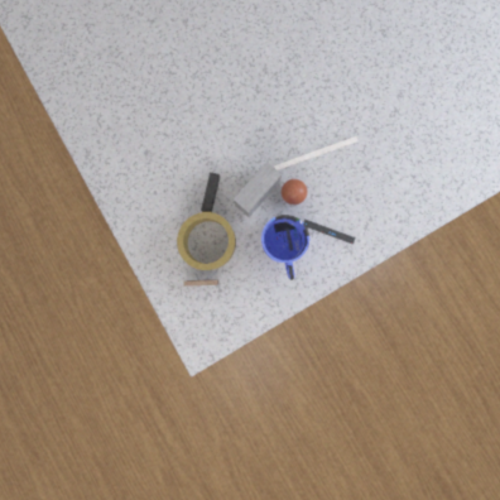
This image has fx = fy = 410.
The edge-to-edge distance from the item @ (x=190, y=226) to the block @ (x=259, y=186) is 3.2 centimeters.
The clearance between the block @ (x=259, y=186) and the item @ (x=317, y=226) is 7.7 centimeters.
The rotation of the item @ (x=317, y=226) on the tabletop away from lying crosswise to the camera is 21 degrees.
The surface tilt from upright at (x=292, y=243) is 90 degrees.
